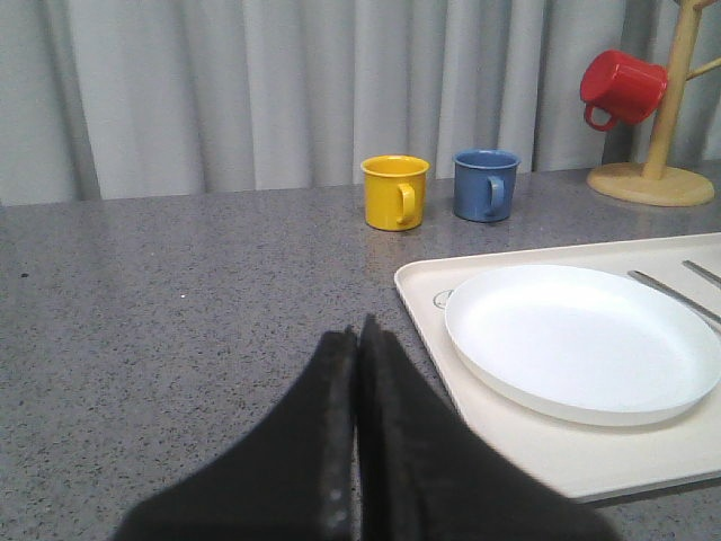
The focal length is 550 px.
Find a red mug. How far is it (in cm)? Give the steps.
Pixel: (622, 85)
Endpoints: (581, 80), (656, 107)
Size in the image = sqrt((656 - 581)^2 + (107 - 80)^2) = 80 px
Actual size: about 9.7 cm
Distance from the camera = focal length * actual size / size in the image = 550 * 9.7 / 80 = 66.7 cm
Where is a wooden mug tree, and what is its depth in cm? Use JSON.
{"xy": [651, 183], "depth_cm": 73.4}
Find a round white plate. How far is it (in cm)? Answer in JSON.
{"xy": [587, 346], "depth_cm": 41.4}
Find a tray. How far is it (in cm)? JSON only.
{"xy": [589, 462], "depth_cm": 31.4}
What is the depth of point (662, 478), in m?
0.30
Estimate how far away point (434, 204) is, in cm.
71.1
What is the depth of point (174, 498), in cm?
6.1
